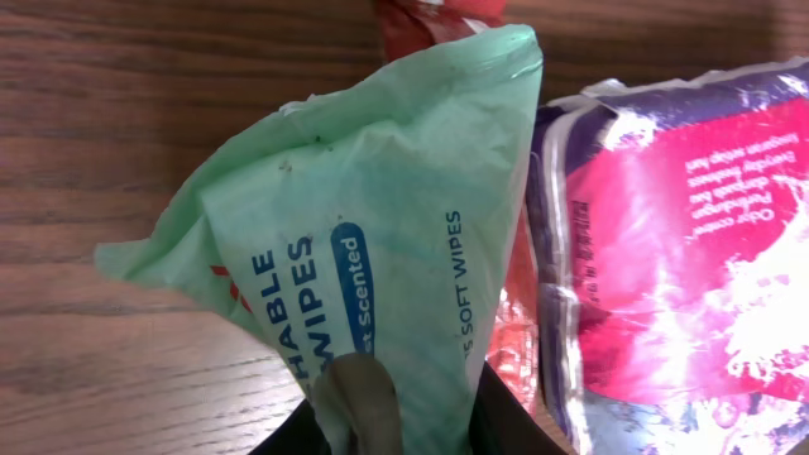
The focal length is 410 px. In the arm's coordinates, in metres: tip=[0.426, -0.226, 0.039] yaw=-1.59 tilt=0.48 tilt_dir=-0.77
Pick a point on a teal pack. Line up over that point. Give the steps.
Teal pack: at (346, 210)
Going straight down, the gripper lands at: (403, 373)
Error right in the picture ≈ -0.017 m
Error up in the picture ≈ 0.040 m
Picture right, in the arm's axes = (cos(yaw), sin(yaw)) = (cos(-1.59), sin(-1.59)) = (-0.019, -1.000)
Picture up, in the arm's axes = (-sin(yaw), cos(yaw)) = (1.000, -0.019)
Move = error right × picture right + error up × picture up = -0.017 × (-0.019, -1.000) + 0.040 × (1.000, -0.019) = (0.040, 0.016) m
Goal = tip + move = (0.426, -0.226) + (0.040, 0.016) = (0.466, -0.210) m
Distance to move = √(0.040² + 0.016²) = 0.043 m
Lined up before moving (within 0.02 m)? 0.043 ≥ 0.02, so no
